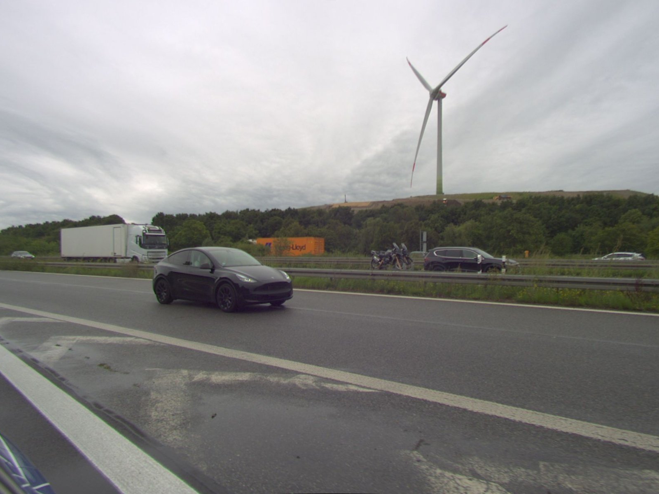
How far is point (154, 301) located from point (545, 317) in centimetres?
1012

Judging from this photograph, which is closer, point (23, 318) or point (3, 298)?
point (23, 318)

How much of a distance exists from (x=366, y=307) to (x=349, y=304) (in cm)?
68

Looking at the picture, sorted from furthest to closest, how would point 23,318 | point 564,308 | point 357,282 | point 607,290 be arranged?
point 357,282
point 607,290
point 564,308
point 23,318

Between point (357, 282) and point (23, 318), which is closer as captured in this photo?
point (23, 318)

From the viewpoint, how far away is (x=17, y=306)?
1119 centimetres

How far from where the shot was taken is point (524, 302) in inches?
434

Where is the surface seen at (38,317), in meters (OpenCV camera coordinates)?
(-6.45, 1.52, 9.20)

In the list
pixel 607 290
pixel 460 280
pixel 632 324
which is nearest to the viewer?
pixel 632 324

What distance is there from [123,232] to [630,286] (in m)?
38.3

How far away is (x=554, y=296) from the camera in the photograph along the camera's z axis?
11.0 m

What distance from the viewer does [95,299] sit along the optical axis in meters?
12.8

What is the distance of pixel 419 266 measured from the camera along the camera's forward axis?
49.8 ft

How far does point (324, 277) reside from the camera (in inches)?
635

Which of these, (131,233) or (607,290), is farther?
(131,233)

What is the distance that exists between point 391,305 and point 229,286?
4608 mm

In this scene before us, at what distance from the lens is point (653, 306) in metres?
9.72

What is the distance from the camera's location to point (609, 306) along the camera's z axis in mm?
10073

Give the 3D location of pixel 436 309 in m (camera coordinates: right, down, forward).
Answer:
(2.56, 1.45, 9.79)

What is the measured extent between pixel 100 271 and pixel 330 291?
61.4 ft

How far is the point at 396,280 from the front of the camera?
14178 mm

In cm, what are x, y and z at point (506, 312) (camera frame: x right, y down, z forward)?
(405, 145, 935)

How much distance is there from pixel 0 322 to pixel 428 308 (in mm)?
9515
